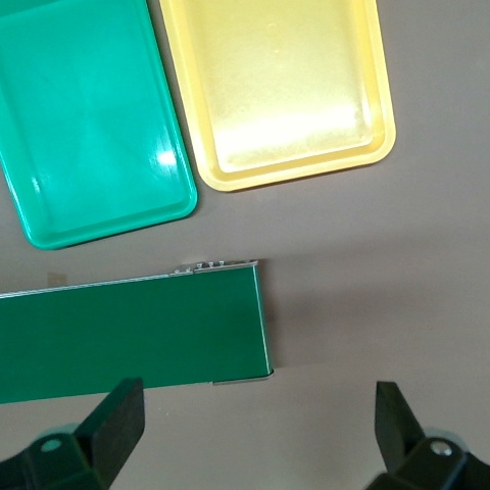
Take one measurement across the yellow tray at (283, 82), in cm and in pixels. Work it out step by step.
Real size: about 26.5 cm
Edge pixels: (183, 97), (384, 61)
Apparent size = sqrt((384 - 183)^2 + (97 - 61)^2) = 204 px
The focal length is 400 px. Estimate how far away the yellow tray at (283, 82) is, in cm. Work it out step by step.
Distance from the camera = focal length * real size / apparent size = 400 * 26.5 / 204 = 52.0 cm
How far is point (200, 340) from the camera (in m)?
0.520
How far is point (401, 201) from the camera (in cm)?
55.2
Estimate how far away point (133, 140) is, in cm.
54.8
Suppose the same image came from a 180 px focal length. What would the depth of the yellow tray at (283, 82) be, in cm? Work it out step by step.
Distance from the camera = focal length * real size / apparent size = 180 * 26.5 / 204 = 23.4 cm
